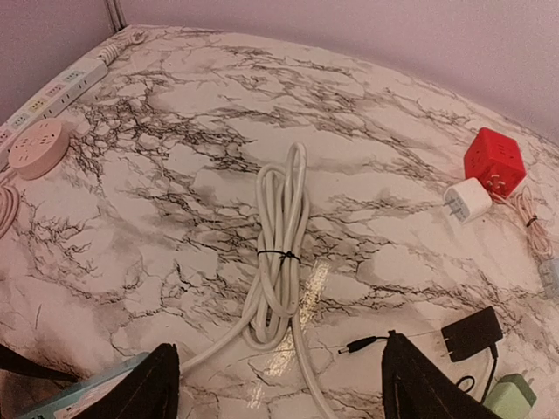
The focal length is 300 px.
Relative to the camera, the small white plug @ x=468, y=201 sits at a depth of 278 millimeters.
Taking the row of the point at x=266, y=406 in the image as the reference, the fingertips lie above it.
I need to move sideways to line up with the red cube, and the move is 249 millimeters right.
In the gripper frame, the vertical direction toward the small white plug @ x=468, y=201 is down.
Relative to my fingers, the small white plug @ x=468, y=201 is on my right.
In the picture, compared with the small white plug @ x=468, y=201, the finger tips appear lower.
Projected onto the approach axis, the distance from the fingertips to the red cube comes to 206 millimeters.
